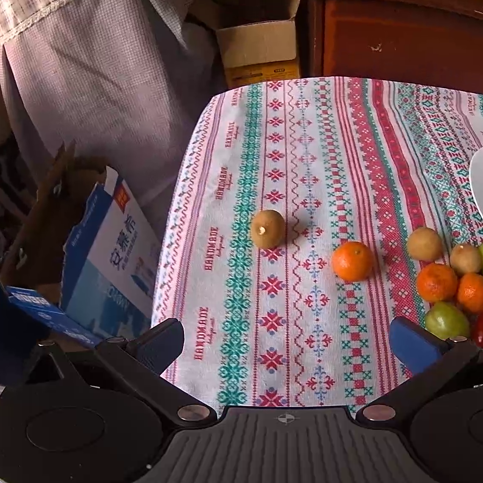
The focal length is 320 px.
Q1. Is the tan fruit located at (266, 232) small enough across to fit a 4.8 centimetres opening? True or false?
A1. True.

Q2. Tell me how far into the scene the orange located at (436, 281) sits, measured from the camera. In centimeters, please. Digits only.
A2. 20.9

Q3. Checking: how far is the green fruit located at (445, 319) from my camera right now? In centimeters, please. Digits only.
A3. 19.4

